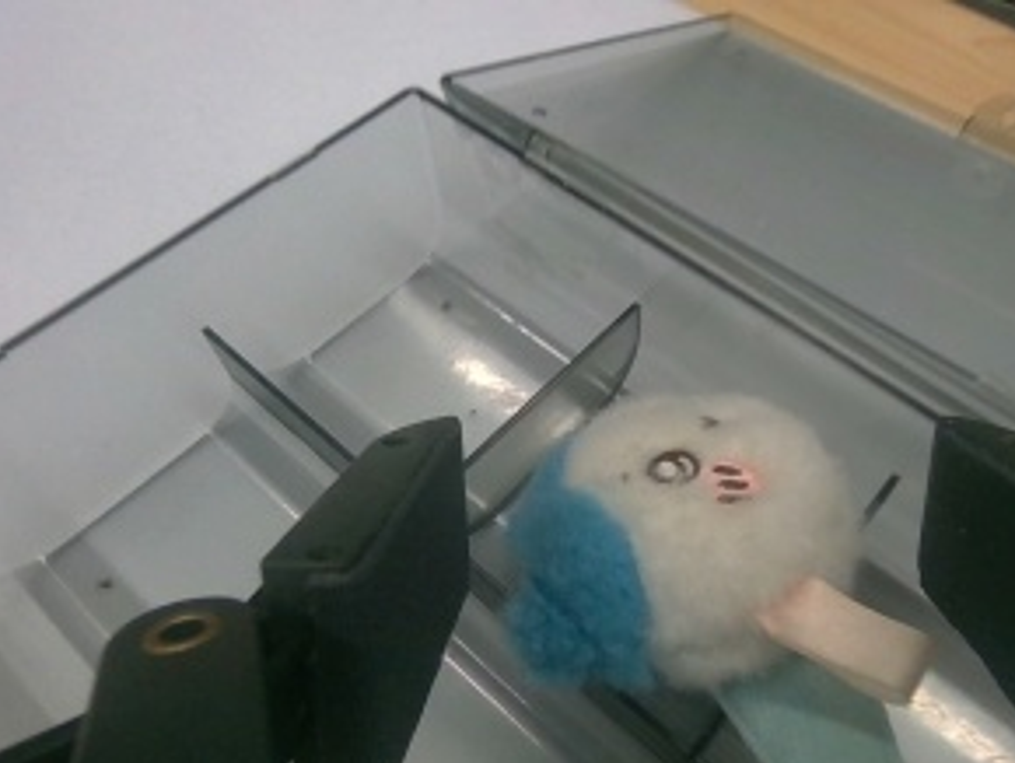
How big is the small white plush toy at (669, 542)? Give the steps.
Real span: about 5.0 cm
Edge pixels: (512, 542), (859, 542)
Apparent span = 859 - 512 = 347 px
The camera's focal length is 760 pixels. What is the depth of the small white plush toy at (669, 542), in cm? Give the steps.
Distance from the camera = focal length * real span / apparent span = 760 * 5.0 / 347 = 11.0 cm
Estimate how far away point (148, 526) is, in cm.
15.2
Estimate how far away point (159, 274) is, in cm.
13.2
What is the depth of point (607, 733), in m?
0.129
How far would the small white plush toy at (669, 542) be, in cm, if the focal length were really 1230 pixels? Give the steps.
Distance from the camera = focal length * real span / apparent span = 1230 * 5.0 / 347 = 17.7 cm
